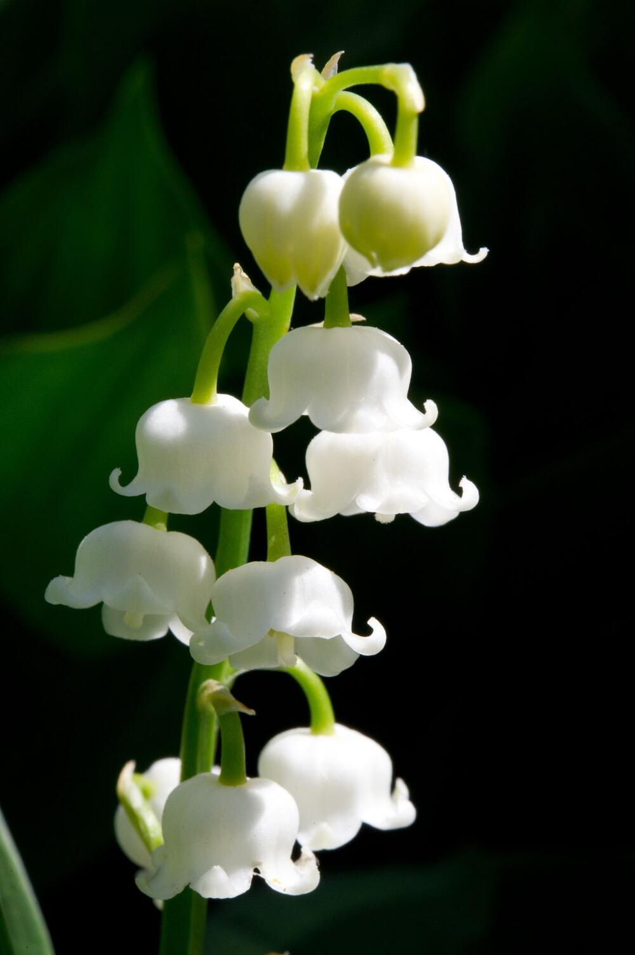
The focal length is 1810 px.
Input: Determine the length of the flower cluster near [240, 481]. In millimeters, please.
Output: Looks like 42 mm.
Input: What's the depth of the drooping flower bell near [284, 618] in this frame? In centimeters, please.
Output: Approximately 8.9 cm.
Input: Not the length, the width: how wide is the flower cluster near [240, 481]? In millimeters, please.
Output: Best guess: 18 mm.
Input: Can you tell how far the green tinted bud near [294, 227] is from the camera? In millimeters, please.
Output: 83 mm.
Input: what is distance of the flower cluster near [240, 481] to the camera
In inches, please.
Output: I'd say 3.5 in.
